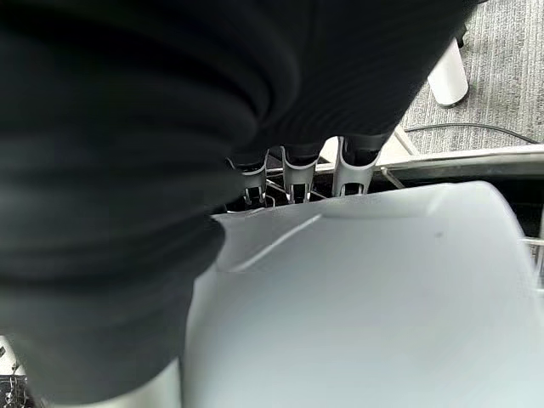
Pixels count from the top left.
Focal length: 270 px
Measured from the camera, the spot at (398, 263) is 10 centimetres away.
As far as I can tell, the spot at (351, 378) is 8 centimetres from the camera.
The spot at (533, 301) appears at a camera distance of 9 centimetres.
